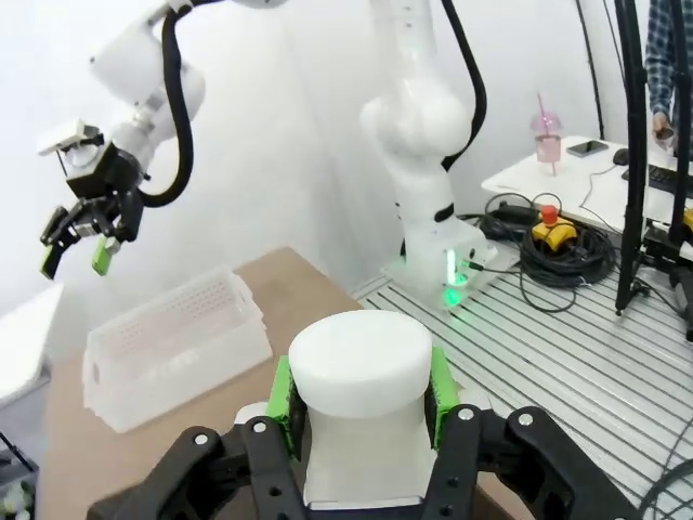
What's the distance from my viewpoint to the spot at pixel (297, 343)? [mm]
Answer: approximately 136 mm
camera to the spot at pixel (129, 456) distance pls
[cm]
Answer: approximately 42.6 cm
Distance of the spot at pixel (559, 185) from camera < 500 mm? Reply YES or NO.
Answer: NO
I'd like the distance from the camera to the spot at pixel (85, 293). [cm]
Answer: approximately 117.4 cm
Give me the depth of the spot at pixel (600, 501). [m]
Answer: approximately 0.064 m
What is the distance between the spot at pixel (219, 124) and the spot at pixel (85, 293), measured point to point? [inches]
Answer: approximately 30.0 in
